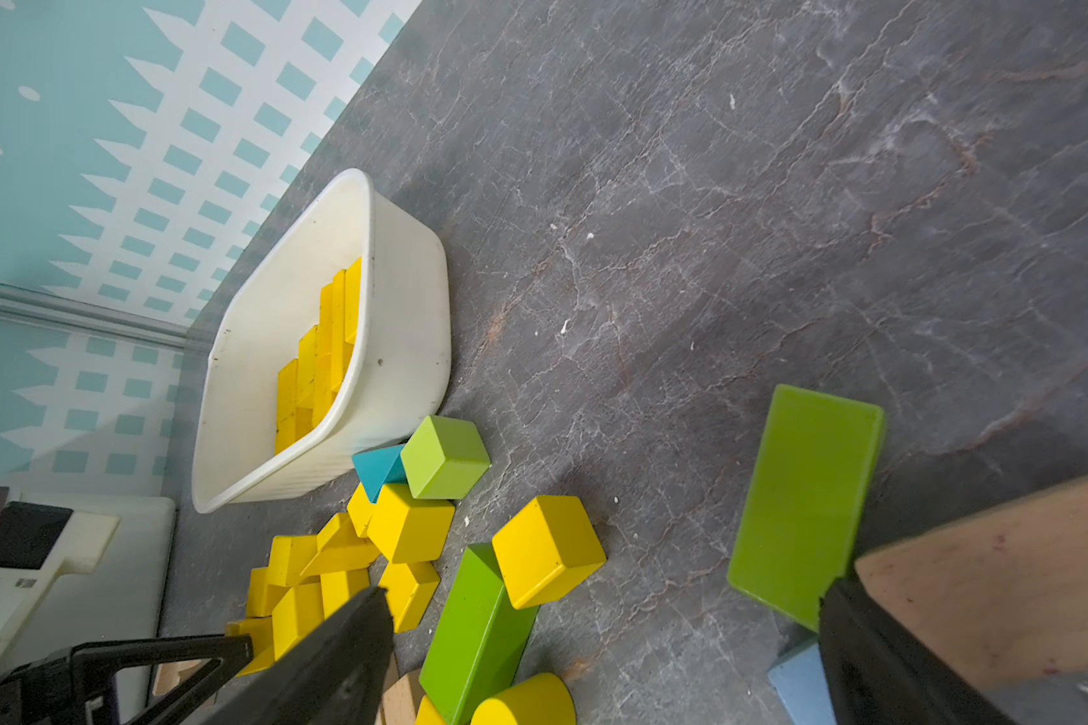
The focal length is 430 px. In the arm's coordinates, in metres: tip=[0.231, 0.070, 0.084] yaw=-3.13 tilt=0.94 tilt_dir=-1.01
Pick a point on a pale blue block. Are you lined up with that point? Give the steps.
Pale blue block: at (805, 695)
Where the gripper would land if lowered vertically: (726, 581)
Error right in the picture ≈ 0.027 m
Error up in the picture ≈ -0.025 m
Picture right, in the arm's axes = (cos(yaw), sin(yaw)) = (cos(-3.13), sin(-3.13)) = (-1.000, -0.012)
Picture up, in the arm's axes = (-sin(yaw), cos(yaw)) = (0.012, -1.000)
Move = error right × picture right + error up × picture up = 0.027 × (-1.000, -0.012) + (-0.025) × (0.012, -1.000) = (-0.027, 0.025) m
Target = tip + move = (0.231, 0.070) + (-0.027, 0.025) = (0.204, 0.095) m
Distance to move = √((-0.027)² + 0.025²) = 0.037 m
Lined up (within 0.02 m)? 0.037 ≥ 0.02, so no
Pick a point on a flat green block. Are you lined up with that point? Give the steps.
Flat green block: at (807, 501)
Where the gripper would land if lowered vertically: (726, 581)
Error right in the picture ≈ 0.036 m
Error up in the picture ≈ 0.025 m
Picture right, in the arm's axes = (cos(yaw), sin(yaw)) = (cos(-3.13), sin(-3.13)) = (-1.000, -0.012)
Picture up, in the arm's axes = (-sin(yaw), cos(yaw)) = (0.012, -1.000)
Move = error right × picture right + error up × picture up = 0.036 × (-1.000, -0.012) + 0.025 × (0.012, -1.000) = (-0.036, -0.025) m
Target = tip + move = (0.231, 0.070) + (-0.036, -0.025) = (0.195, 0.045) m
Distance to move = √((-0.036)² + (-0.025)²) = 0.044 m
Lined up (within 0.02 m)? 0.044 ≥ 0.02, so no
